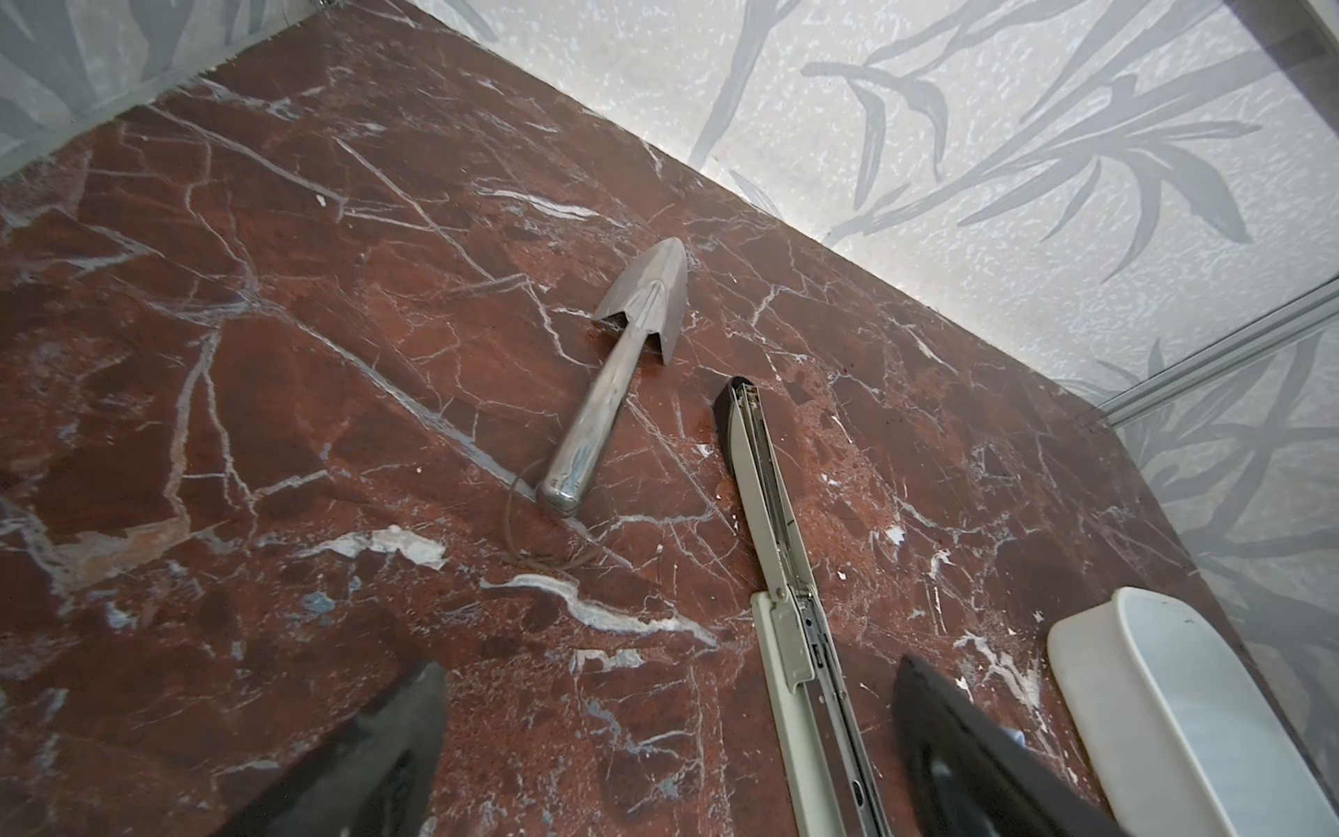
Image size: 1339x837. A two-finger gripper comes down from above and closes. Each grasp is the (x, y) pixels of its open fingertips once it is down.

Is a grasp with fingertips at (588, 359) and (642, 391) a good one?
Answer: Yes

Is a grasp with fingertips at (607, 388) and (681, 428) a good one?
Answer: No

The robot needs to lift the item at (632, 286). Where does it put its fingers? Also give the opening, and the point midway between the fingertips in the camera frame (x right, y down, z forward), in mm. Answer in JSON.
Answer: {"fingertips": [[584, 342], [654, 391]], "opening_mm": 56, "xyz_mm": [-32, -31, 319]}

